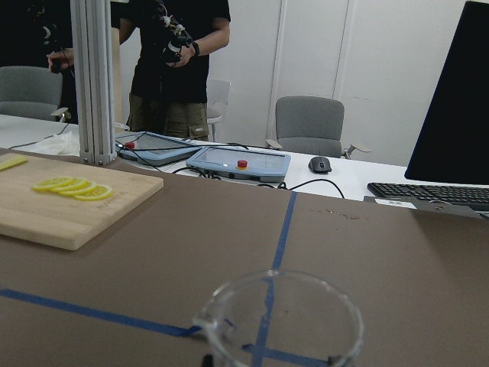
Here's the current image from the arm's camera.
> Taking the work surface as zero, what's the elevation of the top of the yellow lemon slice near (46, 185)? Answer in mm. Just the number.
32
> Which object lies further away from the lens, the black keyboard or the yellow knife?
black keyboard
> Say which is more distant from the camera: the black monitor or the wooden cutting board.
black monitor
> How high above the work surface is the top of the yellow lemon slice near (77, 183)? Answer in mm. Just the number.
32
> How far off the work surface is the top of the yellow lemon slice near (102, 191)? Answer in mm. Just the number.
24
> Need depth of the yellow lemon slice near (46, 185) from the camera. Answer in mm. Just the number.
534
